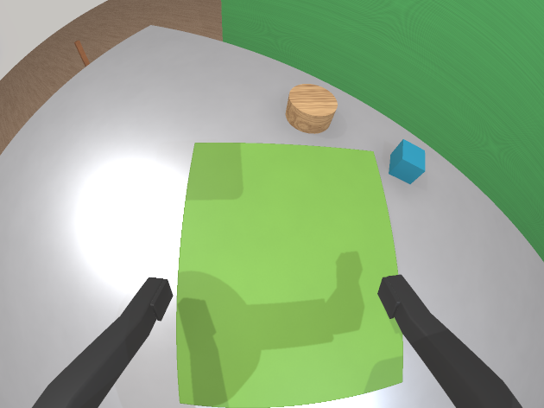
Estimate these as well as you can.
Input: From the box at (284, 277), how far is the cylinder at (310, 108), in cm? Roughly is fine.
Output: 18
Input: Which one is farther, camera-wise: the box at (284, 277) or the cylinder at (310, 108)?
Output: cylinder
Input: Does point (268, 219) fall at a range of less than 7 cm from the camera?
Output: No
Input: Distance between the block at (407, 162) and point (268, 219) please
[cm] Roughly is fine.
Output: 17
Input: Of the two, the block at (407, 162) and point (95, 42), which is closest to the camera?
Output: block at (407, 162)
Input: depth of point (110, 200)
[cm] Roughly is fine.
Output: 21
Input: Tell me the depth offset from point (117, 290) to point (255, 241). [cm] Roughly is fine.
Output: -4
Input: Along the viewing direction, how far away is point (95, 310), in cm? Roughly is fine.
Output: 16
